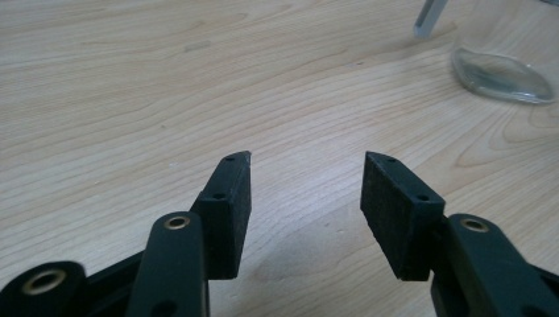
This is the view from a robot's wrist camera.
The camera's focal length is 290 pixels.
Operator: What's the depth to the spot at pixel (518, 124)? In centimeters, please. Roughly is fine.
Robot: around 19 cm
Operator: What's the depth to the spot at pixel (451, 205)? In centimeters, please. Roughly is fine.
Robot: around 15 cm
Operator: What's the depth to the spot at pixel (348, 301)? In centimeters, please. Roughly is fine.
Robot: around 11 cm
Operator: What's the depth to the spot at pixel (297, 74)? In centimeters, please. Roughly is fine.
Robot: around 21 cm
